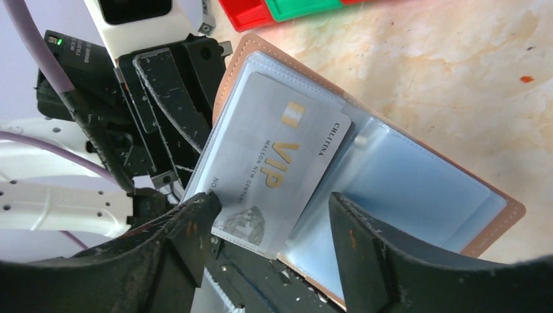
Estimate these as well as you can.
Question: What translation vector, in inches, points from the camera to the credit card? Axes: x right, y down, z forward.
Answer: (0.0, -0.4, 5.3)

